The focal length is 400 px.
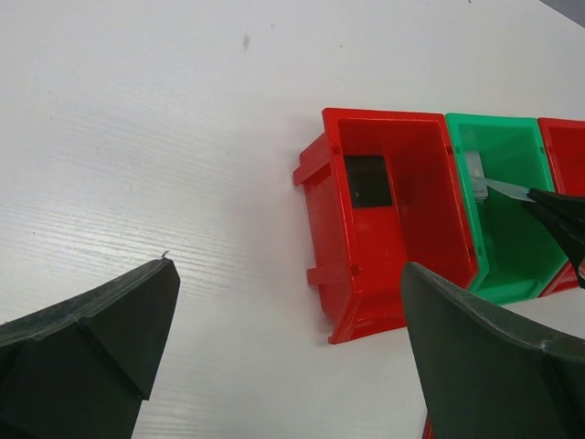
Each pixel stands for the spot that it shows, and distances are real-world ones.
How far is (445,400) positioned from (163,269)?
0.095 meters

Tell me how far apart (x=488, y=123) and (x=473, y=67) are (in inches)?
6.49

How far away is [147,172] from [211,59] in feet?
0.398

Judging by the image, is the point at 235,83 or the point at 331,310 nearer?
the point at 331,310

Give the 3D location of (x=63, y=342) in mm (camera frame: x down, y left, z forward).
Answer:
(25, 46, 80)

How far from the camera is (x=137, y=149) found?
1.045ft

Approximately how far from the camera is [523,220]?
15.88 inches

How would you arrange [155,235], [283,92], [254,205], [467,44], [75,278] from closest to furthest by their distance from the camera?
1. [75,278]
2. [155,235]
3. [254,205]
4. [283,92]
5. [467,44]

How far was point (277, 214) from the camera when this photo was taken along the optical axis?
0.351 metres

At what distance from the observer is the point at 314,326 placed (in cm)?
34.3

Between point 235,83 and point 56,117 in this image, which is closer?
point 56,117

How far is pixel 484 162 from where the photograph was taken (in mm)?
441

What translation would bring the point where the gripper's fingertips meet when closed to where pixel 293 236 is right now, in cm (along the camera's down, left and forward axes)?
(-0.3, -0.3, 20.3)

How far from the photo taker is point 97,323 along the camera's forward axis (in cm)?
9.3

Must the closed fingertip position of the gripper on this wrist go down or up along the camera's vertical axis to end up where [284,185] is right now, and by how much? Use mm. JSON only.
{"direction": "up", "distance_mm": 49}

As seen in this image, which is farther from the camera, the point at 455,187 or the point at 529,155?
the point at 529,155

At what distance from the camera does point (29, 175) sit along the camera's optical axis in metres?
0.287

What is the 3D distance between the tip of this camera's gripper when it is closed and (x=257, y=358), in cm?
19.6

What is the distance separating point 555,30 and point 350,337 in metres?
0.561

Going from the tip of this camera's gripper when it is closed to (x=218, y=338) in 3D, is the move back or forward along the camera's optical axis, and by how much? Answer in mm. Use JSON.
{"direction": "forward", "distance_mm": 162}

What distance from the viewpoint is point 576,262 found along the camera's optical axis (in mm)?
274

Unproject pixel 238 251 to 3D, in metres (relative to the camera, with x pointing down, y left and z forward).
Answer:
(0.026, 0.045, 0.332)

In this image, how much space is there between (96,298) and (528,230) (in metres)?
0.416

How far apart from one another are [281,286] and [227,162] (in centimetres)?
11.7

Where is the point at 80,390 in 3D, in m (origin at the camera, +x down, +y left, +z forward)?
(0.037, 0.046, 0.086)

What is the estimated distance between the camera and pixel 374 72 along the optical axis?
0.425 meters

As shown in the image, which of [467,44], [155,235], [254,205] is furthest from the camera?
[467,44]
